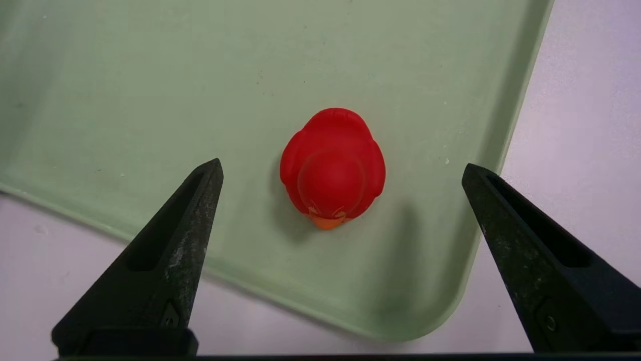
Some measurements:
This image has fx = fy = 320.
Where in the image can you see the red rubber duck?
332,168

